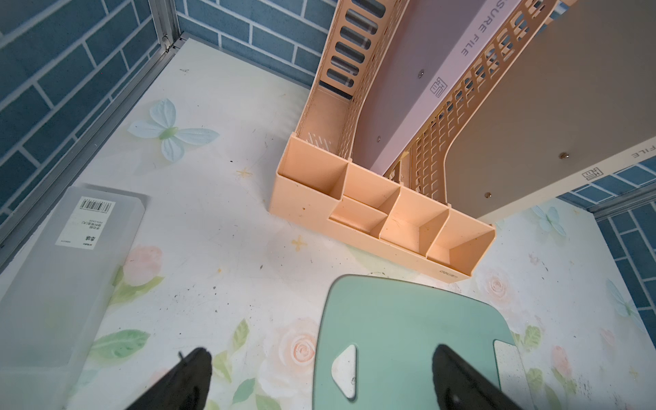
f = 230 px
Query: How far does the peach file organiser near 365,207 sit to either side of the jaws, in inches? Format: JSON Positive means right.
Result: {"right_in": 2.5}
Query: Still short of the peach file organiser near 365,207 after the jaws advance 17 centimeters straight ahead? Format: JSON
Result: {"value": true}
